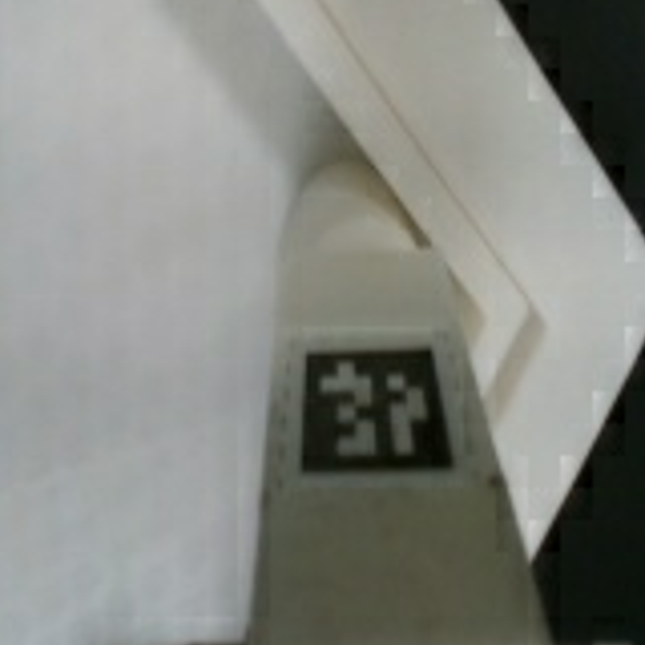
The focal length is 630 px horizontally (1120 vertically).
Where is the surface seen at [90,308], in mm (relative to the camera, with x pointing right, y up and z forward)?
(-55, 2, 153)

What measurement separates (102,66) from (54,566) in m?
0.074

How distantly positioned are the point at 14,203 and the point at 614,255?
132 millimetres

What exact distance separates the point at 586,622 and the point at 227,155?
0.130 meters

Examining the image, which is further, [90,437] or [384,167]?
[90,437]

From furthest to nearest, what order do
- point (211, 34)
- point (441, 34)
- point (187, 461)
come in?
point (187, 461) → point (211, 34) → point (441, 34)

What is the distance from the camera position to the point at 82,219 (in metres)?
0.149

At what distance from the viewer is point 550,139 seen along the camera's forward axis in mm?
128

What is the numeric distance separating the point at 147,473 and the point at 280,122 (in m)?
0.061

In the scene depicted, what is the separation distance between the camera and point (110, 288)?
0.152m

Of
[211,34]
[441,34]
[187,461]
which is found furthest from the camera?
[187,461]

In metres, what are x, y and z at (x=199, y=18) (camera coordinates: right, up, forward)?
(-0.027, 0.038, 0.142)

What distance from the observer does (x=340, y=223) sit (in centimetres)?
13.4

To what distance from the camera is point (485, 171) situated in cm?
12.8

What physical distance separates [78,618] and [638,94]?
0.161 m

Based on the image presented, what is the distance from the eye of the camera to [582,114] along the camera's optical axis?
15.5cm

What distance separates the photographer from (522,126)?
126 millimetres

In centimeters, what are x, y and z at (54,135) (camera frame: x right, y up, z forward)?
(-5.9, 2.3, 14.4)

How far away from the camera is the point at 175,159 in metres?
0.148

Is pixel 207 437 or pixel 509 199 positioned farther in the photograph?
pixel 207 437

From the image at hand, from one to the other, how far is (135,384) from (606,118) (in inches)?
4.79

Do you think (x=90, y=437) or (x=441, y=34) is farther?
(x=90, y=437)

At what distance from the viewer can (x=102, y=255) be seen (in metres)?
0.151
